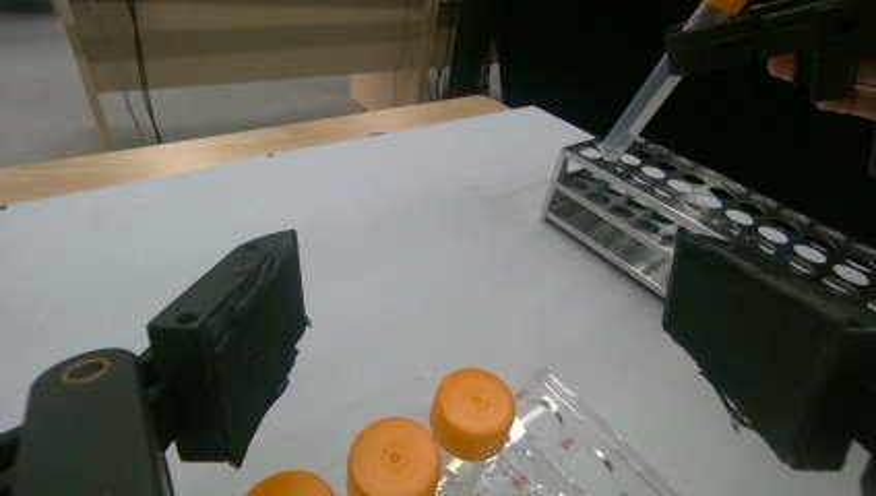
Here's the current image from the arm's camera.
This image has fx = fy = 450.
For my lab report, what is the width of the orange cap @ [472, 406]? about 1.9cm
What distance separates the orange cap @ [472, 406] from the camera? about 11.2cm
